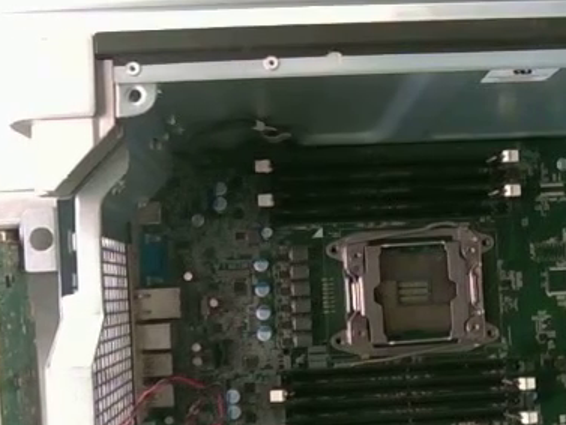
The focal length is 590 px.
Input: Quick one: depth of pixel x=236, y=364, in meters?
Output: Approximately 0.352 m
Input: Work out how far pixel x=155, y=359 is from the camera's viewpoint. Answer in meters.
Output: Approximately 0.334 m
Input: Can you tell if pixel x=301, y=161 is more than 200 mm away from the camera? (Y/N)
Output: Y
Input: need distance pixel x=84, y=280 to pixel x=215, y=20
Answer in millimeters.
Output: Approximately 233 mm
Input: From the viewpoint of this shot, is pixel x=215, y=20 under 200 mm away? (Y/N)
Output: N
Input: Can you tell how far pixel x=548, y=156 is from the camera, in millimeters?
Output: Approximately 369 mm
